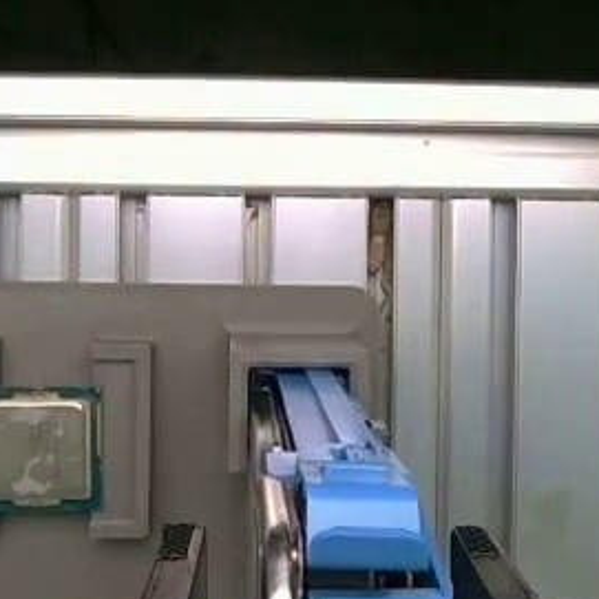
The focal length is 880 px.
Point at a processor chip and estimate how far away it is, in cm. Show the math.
Position in the image: (38, 434)
Edges: (38, 392), (38, 509)
Size in pixels = 509 - 392 = 117 px
Physical size ≈ 3.5 cm
Depth = focal length × physical size / size in pixels = 880 × 3.5 / 117 = 26.3 cm
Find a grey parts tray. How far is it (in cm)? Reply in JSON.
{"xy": [166, 352], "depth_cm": 27.0}
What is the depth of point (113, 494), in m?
0.261
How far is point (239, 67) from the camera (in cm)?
111.4
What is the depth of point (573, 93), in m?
0.284
